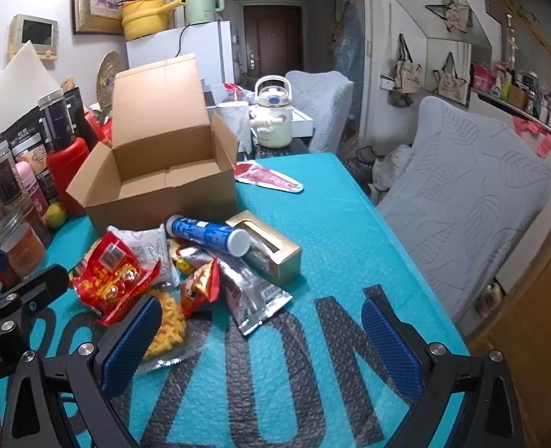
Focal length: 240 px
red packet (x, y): (117,275)
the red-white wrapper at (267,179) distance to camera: 45.2 centimeters.
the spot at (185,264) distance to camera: 27.5 centimeters.
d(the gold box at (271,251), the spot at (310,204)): 16.1 centimeters.
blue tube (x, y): (208,232)
